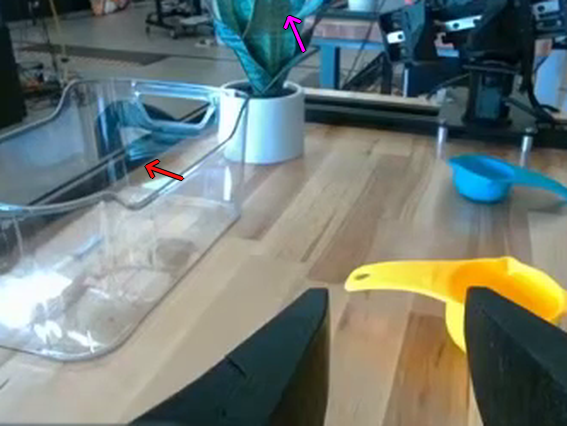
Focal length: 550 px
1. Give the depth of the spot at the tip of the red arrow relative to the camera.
I'd estimate 622 millimetres.
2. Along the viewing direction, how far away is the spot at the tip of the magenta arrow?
The camera is 566 millimetres from the spot at the tip of the magenta arrow.
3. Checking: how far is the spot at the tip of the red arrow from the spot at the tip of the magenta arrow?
219 millimetres or so.
